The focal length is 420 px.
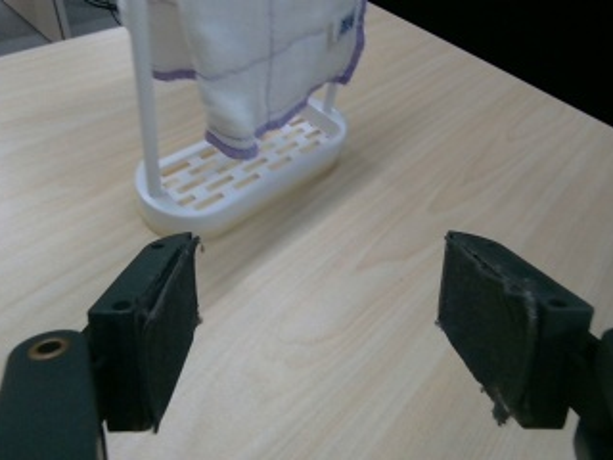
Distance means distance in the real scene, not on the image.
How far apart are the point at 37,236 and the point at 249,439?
166 mm

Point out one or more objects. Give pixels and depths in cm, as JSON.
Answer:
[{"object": "cloth", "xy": [265, 58], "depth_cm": 18.8}]

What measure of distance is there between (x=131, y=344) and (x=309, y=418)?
15.7 centimetres

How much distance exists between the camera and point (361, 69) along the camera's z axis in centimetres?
43.2

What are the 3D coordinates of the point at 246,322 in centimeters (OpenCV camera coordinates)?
(-3.3, 5.1, 22.7)

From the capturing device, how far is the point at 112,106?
12.65 inches

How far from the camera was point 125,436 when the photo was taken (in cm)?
18.0

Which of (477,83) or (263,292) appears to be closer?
(263,292)

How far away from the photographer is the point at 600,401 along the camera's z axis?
0.06 metres

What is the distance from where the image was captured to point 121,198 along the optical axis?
10.43 inches

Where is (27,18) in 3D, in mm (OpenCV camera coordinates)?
(-1021, -776, 1464)

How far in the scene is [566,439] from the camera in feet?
0.72

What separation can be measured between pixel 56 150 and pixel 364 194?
0.726 ft

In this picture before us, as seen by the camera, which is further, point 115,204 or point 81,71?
point 81,71

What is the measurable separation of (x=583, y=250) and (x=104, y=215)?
0.34m

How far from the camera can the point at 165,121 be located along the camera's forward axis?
32.1 centimetres

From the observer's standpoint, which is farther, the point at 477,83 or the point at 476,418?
the point at 477,83

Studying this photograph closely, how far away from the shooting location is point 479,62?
0.50 m
